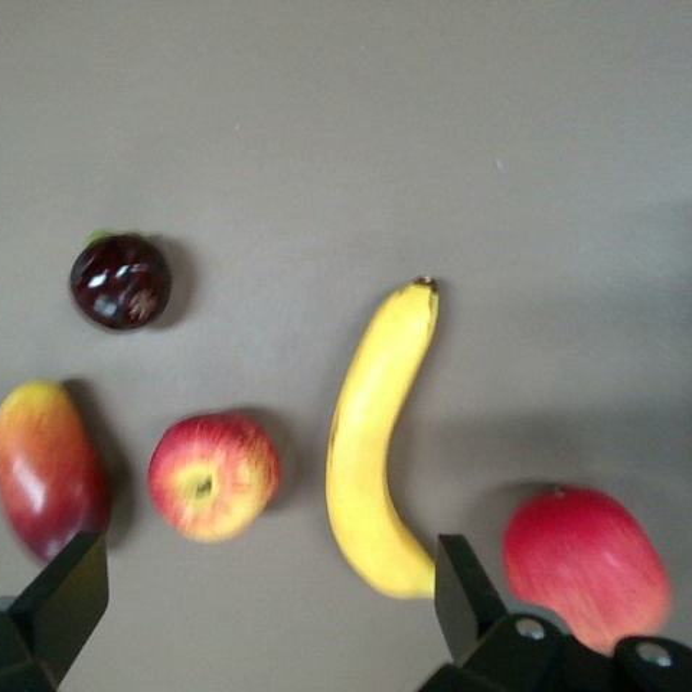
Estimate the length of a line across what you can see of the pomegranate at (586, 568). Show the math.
Actual span ~ 6.8 cm
Edges: (522, 601), (648, 537)
Span in pixels = sqrt((648 - 522)**2 + (601 - 537)**2) = 141 px
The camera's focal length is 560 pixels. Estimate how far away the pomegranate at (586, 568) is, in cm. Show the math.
Distance from the camera = focal length * actual span / span in pixels = 560 * 6.8 / 141 = 27.0 cm
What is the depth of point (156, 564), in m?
0.386
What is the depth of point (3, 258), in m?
0.394
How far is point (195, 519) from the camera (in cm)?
30.7
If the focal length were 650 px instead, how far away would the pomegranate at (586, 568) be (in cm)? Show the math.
Distance from the camera = focal length * actual span / span in pixels = 650 * 6.8 / 141 = 31.3 cm
